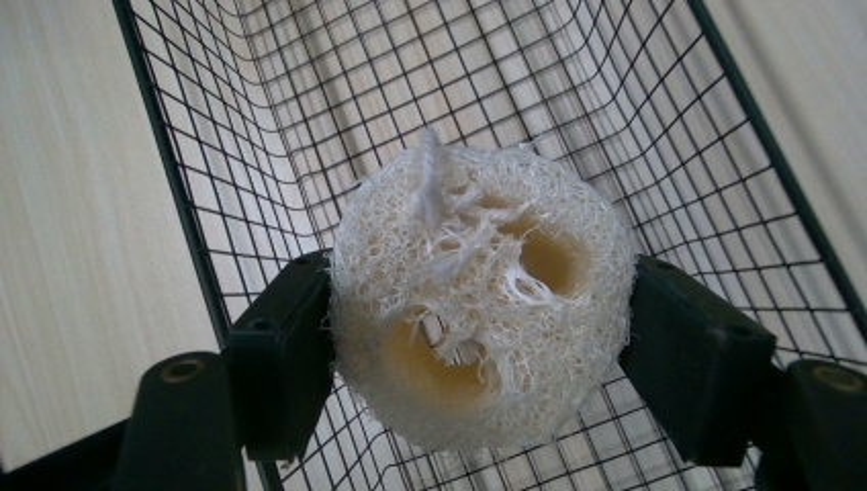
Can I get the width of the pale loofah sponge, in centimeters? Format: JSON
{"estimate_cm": 5.2}
